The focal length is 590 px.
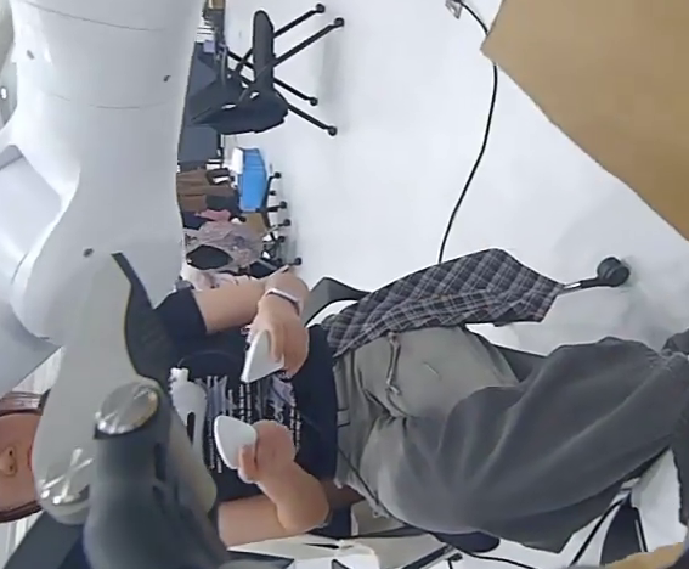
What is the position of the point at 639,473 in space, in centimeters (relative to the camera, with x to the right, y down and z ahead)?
(37.4, 24.6, 70.3)

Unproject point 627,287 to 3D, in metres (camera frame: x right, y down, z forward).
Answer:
(0.586, 0.012, 1.129)

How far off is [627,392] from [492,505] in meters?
0.22

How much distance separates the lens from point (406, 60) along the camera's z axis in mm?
2091

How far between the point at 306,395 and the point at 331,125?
221.8cm

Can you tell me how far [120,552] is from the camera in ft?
0.24

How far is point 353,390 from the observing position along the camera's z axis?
100.0 centimetres

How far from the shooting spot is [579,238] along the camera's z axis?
1.28 meters

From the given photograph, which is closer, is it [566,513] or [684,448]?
[684,448]

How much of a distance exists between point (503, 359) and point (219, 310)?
47.1 centimetres

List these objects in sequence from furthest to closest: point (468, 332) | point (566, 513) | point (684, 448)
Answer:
point (468, 332) > point (566, 513) > point (684, 448)

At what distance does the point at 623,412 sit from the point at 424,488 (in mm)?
302

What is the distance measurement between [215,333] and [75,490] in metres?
0.92

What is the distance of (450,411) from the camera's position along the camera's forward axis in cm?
80.1

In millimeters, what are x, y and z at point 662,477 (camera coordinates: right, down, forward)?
(391, 244, 676)

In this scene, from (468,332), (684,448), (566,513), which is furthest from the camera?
(468,332)

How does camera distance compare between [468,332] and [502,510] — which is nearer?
[502,510]

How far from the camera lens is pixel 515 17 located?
0.16m

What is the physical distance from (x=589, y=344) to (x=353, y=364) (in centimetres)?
41.6

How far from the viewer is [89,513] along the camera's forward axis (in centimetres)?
8.1

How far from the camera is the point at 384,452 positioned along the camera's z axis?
0.92 meters

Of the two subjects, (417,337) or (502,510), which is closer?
(502,510)

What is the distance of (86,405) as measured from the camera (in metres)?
0.10
